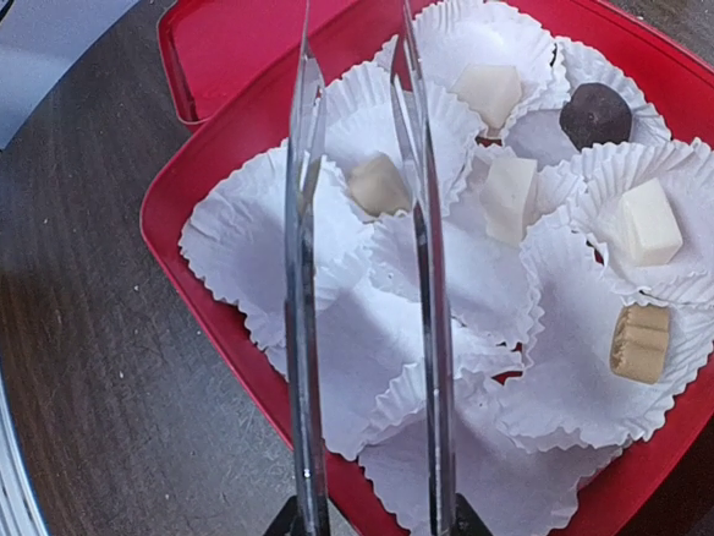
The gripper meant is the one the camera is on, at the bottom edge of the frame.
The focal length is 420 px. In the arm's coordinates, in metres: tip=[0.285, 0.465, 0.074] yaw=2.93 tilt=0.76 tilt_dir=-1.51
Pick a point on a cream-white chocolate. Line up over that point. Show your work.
Cream-white chocolate: at (490, 88)
Where the gripper would land: (406, 488)
Error right in the picture: about 0.045 m
Error up in the picture: about 0.150 m
Picture right, in the arm's axes = (cos(yaw), sin(yaw)) = (cos(2.93), sin(2.93)) = (-0.978, 0.210)
Picture up, in the arm's axes = (-sin(yaw), cos(yaw)) = (-0.210, -0.978)
Move = error right * picture right + error up * picture up = 0.045 * (-0.978, 0.210) + 0.150 * (-0.210, -0.978) = (-0.076, -0.137) m
Goal = tip + move = (0.285, 0.465) + (-0.076, -0.137) = (0.209, 0.328) m
Length of the move = sqrt((-0.076)^2 + (-0.137)^2) = 0.157 m
Lined up before the move (within 0.02 m)? 0.157 >= 0.02, so no
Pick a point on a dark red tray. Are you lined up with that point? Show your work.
Dark red tray: at (248, 97)
Where the gripper would land: (406, 488)
Error right in the picture: about -0.046 m
Error up in the picture: about 0.138 m
Picture right, in the arm's axes = (cos(yaw), sin(yaw)) = (cos(2.93), sin(2.93)) = (-0.978, 0.210)
Picture up, in the arm's axes = (-sin(yaw), cos(yaw)) = (-0.210, -0.978)
Move = error right * picture right + error up * picture up = -0.046 * (-0.978, 0.210) + 0.138 * (-0.210, -0.978) = (0.016, -0.145) m
Goal = tip + move = (0.285, 0.465) + (0.016, -0.145) = (0.301, 0.320) m
Length of the move = sqrt(0.016^2 + (-0.145)^2) = 0.146 m
Lined up (within 0.02 m)? 0.146 >= 0.02, so no
